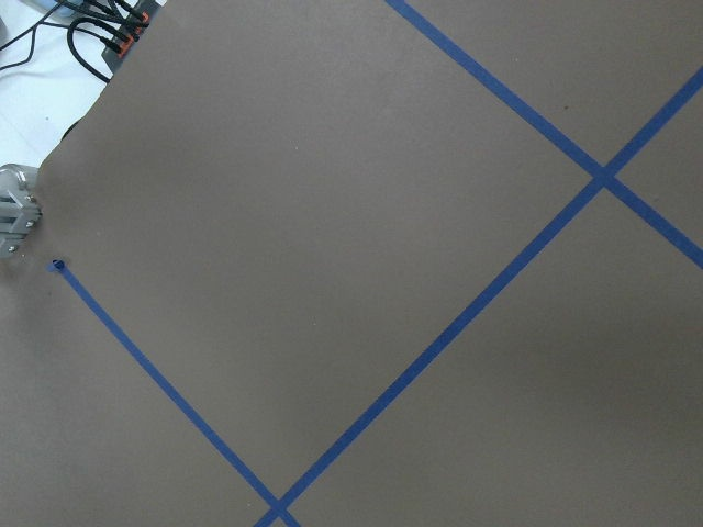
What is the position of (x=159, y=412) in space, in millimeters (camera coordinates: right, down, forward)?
(-186, 145, 490)

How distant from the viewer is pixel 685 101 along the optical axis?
1.211ft

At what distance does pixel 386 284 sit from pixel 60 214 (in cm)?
34.3

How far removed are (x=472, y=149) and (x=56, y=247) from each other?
42.1 centimetres

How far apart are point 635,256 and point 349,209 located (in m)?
0.225

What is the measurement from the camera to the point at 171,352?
1.594ft

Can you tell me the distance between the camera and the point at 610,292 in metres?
0.385

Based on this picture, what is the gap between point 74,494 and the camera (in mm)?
519

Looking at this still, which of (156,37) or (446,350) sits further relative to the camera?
(156,37)

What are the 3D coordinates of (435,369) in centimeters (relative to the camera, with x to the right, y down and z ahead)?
(6.8, 8.9, 42.0)

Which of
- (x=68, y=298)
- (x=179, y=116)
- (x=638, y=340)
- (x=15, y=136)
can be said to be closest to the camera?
(x=638, y=340)

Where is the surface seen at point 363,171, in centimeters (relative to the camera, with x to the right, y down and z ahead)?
(0.9, -7.7, 43.3)

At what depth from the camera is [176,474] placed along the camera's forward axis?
48.7 centimetres

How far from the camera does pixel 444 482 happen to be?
420 mm

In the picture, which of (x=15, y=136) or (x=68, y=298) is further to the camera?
(x=15, y=136)

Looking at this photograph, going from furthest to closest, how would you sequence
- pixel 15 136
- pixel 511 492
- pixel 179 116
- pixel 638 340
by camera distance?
pixel 15 136
pixel 179 116
pixel 511 492
pixel 638 340

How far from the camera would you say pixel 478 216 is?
409 millimetres

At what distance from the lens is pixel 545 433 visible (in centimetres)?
39.9

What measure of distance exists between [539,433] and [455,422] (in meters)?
0.066

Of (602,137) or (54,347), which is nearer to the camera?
(602,137)

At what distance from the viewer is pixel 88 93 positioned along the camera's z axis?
62.6 cm

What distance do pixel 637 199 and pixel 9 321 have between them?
1.995 feet

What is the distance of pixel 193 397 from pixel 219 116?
0.264 m
